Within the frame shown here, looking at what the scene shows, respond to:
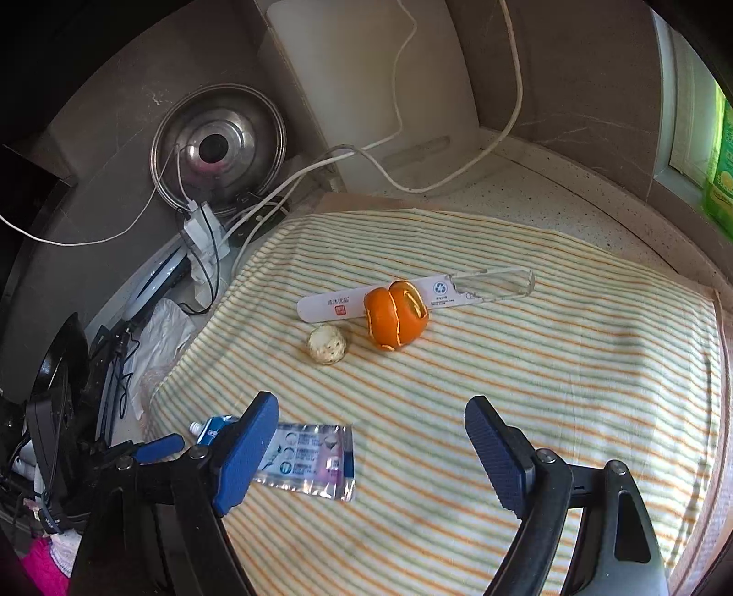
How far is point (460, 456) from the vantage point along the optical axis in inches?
6.45

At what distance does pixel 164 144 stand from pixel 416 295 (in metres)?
0.605

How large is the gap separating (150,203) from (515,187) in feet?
2.420

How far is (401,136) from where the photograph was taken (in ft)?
1.261

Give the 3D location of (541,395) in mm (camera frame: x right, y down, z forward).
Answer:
(123, 55, 170)

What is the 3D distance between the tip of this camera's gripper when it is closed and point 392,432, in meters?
0.080

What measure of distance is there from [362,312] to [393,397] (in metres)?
0.087

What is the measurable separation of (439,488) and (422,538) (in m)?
0.036

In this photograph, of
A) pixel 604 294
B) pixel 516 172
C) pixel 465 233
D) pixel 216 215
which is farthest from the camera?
pixel 216 215

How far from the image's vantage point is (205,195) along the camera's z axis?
48.6cm

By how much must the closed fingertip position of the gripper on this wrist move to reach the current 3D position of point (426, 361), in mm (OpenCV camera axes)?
(44, -3, 90)

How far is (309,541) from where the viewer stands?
0.155 m

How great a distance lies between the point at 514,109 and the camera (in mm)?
300

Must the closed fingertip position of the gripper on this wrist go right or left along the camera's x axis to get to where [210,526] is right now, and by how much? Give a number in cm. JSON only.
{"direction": "left", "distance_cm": 3.8}

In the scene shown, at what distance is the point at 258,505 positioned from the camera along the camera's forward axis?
181 millimetres

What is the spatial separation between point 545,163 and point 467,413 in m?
0.422

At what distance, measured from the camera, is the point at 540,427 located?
0.504ft

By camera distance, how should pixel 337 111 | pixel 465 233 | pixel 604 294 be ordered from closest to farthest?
pixel 604 294
pixel 465 233
pixel 337 111

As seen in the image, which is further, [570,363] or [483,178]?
[483,178]

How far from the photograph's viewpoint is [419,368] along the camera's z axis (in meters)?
0.216

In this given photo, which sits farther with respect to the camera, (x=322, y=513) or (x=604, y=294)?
(x=604, y=294)

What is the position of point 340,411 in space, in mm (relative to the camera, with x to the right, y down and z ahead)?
(-23, 73, 214)

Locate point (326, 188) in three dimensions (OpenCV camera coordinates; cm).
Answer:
(-7.1, -21.8, 43.6)

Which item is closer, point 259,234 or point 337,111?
point 337,111

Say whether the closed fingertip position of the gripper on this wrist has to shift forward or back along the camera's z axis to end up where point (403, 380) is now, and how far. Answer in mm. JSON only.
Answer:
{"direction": "forward", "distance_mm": 85}

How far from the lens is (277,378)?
0.821 feet

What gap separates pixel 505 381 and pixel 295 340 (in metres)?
0.191
